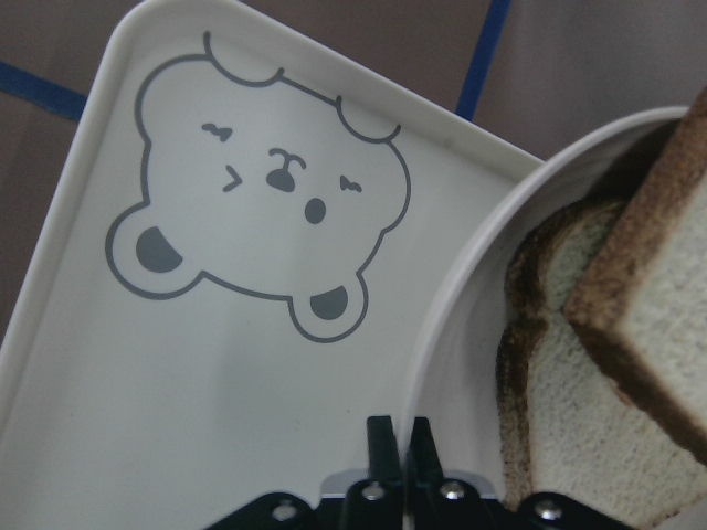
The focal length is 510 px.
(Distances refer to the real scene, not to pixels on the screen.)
1. Tell me the distance between the spot at x=180, y=44 and the spot at x=255, y=43.
They're about 0.028 metres apart.
2. The spot at x=21, y=409 or the spot at x=413, y=271, farther from camera?
the spot at x=413, y=271
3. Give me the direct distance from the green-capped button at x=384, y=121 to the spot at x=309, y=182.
I can't answer that: there isn't a green-capped button in the photo.
4. Locate any bread and estimate the distance from the camera (m).
x=652, y=299, 0.143 metres
